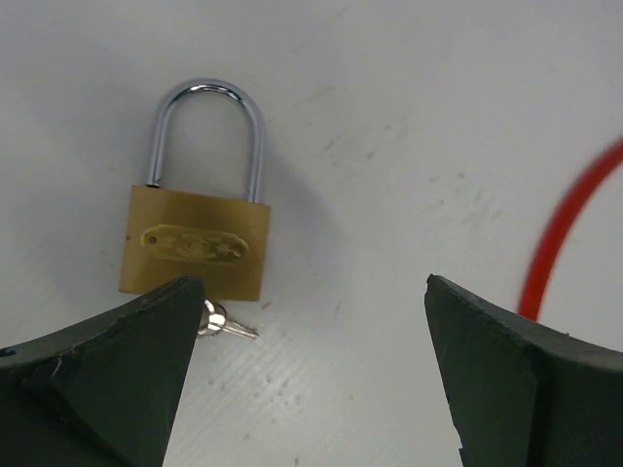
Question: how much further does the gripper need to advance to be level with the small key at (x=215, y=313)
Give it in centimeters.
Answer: 1.5

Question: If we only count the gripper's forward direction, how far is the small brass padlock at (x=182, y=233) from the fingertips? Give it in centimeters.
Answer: 3.3

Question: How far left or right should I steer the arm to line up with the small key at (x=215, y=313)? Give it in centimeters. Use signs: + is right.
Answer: -5.1

